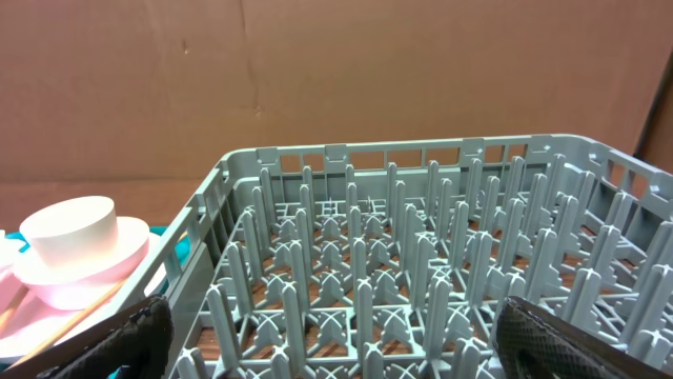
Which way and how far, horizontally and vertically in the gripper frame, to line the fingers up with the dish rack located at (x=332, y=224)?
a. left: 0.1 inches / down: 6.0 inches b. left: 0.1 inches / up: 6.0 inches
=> a
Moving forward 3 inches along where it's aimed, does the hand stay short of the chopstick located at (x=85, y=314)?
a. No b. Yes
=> b
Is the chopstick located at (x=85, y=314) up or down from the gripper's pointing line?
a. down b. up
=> a
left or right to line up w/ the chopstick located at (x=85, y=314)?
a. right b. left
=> b
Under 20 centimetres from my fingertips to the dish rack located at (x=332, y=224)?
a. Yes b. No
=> b
